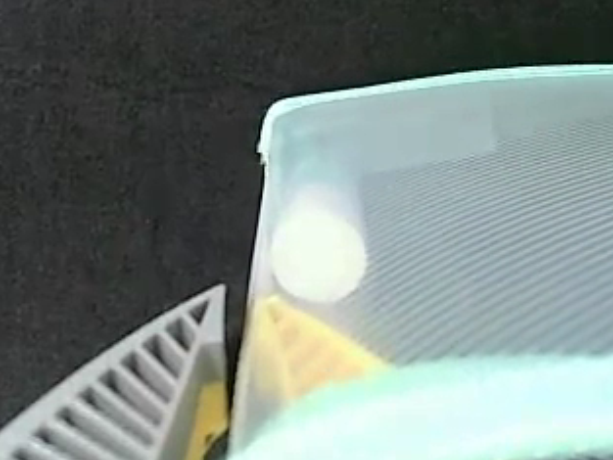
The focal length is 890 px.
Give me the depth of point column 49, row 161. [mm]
248
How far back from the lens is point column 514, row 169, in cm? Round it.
23
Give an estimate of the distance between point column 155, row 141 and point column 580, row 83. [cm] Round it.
12
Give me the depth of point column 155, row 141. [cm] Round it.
25
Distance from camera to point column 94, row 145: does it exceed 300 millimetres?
nope
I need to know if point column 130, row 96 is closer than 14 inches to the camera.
yep
